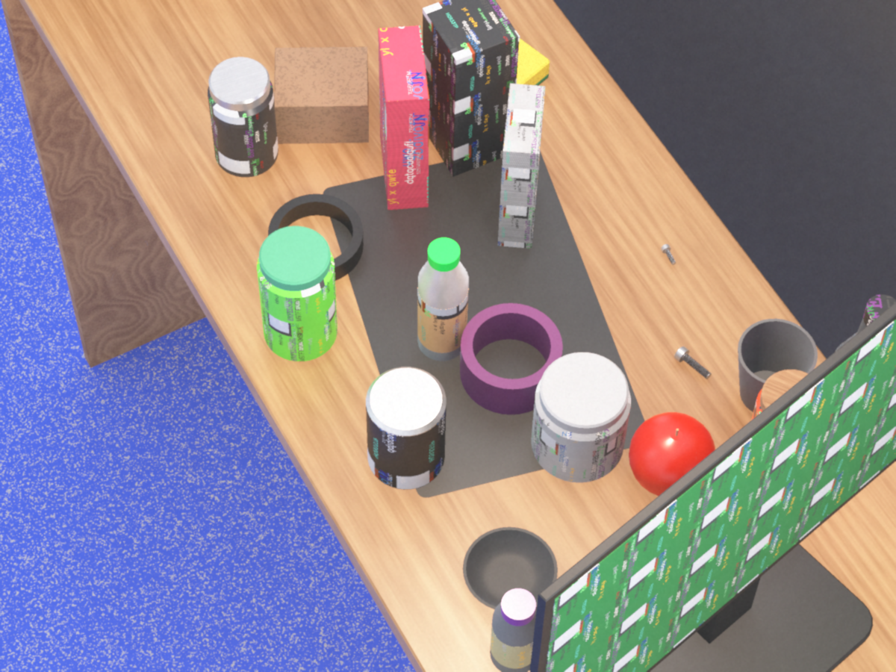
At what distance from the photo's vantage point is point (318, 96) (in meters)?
2.260

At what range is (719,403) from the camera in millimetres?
2141

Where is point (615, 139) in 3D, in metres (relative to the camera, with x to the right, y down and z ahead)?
(0.177, -0.208, 2.316)

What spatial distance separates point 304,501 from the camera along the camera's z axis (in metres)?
3.019

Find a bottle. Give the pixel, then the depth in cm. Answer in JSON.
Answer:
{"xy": [513, 632], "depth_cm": 191.7}

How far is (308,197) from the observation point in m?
2.239

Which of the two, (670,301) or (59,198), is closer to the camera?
(670,301)

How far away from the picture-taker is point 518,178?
2140 mm

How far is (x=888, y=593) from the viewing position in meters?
2.032

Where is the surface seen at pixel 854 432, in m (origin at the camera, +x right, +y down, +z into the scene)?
(0.336, 0.080, 1.811)

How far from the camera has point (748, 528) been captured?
5.833 feet

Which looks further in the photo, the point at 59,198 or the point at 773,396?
the point at 59,198

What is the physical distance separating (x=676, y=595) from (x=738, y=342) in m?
0.397

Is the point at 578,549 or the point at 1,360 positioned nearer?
the point at 578,549

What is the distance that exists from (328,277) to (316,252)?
0.027 m

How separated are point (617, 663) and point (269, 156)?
29.14 inches

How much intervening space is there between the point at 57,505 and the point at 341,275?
0.953 m

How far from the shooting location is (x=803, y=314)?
8.954ft
